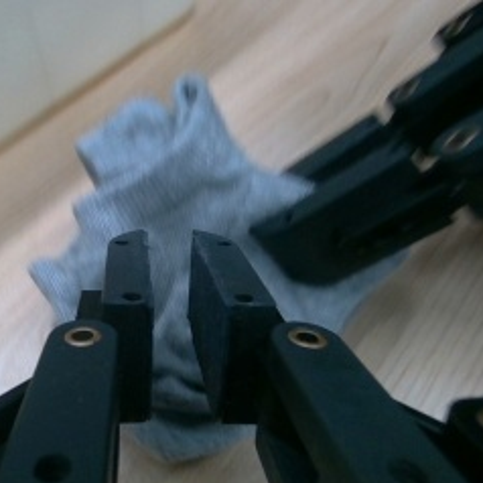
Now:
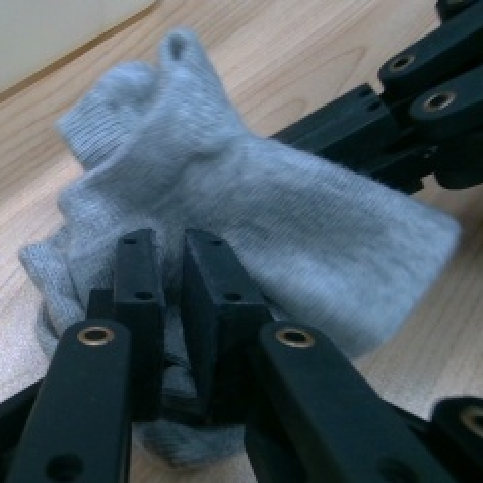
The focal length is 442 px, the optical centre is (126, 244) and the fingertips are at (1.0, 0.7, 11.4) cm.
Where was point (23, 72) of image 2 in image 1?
[76, 84]
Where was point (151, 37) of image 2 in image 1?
[184, 47]
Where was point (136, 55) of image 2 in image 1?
[171, 66]
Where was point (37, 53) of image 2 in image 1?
[88, 67]
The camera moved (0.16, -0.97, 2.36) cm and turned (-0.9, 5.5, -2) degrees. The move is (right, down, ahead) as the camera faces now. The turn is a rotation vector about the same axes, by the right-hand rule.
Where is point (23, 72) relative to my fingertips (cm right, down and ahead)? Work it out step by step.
In image 1: (76, 84)
Lens distortion: small, but the parallax is too slight for a reliable depth
Estimated depth ≈ 17.1 cm
Right of the camera = (x - centre x) * depth / focal length = (23 - 126) * 17.1 / 442 = -4.0 cm
Down from the camera = (y - centre y) * depth / focal length = (72 - 244) * 17.1 / 442 = -6.7 cm
Offset = (right, down, depth) - fingertips = (-4.0, -6.7, 17.1) - (1.0, 0.7, 11.4) = (-5.0, -7.4, 5.7) cm
Between the fingers? no
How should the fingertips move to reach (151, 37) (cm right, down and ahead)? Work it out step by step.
In image 1: (184, 47)
Lens distortion: small
With the camera's turn undone = (184, 47) rotated by (0.9, -5.5, 2) degrees = (148, 42)
Parallax in y = 42 - 37 = 5 px, too small to triangulate
Estimated depth ≈ 19.8 cm
Right of the camera = (x - centre x) * depth / focal length = (151 - 126) * 19.8 / 442 = 1.1 cm
Down from the camera = (y - centre y) * depth / focal length = (37 - 244) * 19.8 / 442 = -9.3 cm
Offset = (right, down, depth) - fingertips = (1.1, -9.3, 19.8) - (1.0, 0.7, 11.4) = (0.1, -10.0, 8.4) cm
Between the fingers? no
